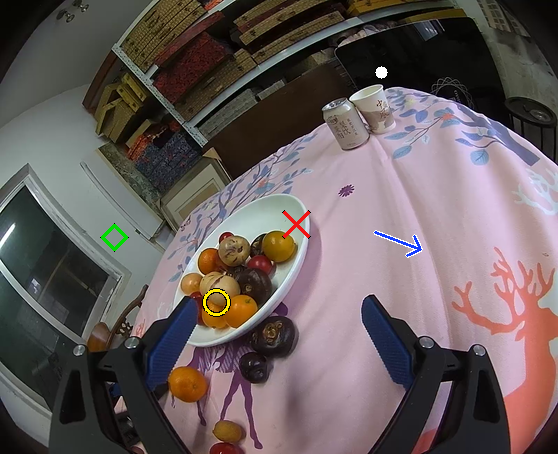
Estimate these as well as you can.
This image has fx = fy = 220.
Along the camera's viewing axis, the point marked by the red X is 285 mm out.
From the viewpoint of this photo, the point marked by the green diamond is 1113 mm away.
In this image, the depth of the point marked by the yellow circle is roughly 225 mm.
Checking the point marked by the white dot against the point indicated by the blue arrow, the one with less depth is the point indicated by the blue arrow.
